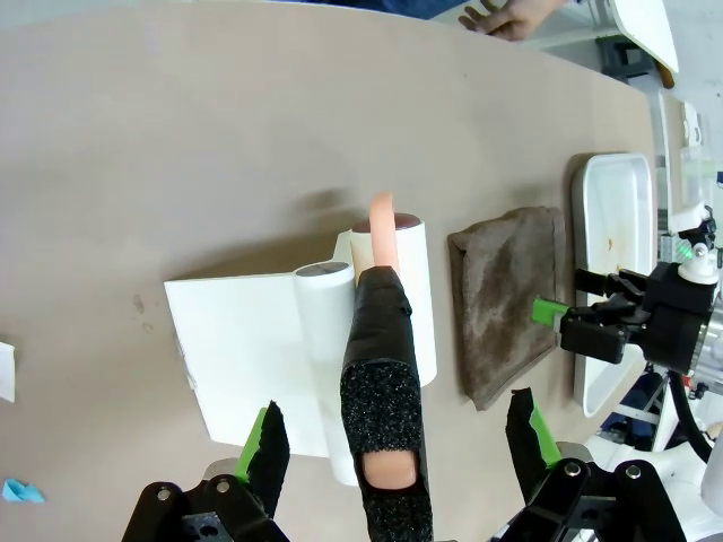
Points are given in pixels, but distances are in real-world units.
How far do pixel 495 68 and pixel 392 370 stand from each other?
1.143 feet

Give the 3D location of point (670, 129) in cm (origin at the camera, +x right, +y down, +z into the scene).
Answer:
(130.9, -62.7, 130.7)

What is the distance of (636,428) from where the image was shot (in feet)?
5.960

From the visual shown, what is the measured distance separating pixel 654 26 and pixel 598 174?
71.3 centimetres

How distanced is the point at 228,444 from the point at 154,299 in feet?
0.344

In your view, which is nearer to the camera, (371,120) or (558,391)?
(371,120)

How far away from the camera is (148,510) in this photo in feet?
0.257

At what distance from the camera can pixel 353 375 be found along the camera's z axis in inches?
4.00

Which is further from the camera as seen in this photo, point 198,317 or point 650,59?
point 650,59

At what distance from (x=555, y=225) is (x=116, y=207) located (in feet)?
1.315

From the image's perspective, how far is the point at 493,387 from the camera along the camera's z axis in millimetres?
364

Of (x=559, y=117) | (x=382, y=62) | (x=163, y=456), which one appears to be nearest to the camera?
(x=163, y=456)

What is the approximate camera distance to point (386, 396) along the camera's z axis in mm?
102

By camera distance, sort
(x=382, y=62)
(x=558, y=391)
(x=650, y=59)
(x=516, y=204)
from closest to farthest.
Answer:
(x=382, y=62) → (x=516, y=204) → (x=558, y=391) → (x=650, y=59)

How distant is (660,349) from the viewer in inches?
11.07

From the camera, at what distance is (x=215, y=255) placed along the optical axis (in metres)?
0.223

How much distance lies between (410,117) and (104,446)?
0.995 feet

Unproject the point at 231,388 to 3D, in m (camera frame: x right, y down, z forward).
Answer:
(-0.071, 0.061, 0.211)

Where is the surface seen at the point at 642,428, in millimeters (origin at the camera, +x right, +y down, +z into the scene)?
(1547, 834, 1783)

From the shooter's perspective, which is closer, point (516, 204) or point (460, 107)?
point (460, 107)

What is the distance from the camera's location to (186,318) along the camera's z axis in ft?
0.679

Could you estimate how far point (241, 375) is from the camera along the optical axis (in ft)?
0.673

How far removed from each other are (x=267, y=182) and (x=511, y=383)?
0.303m
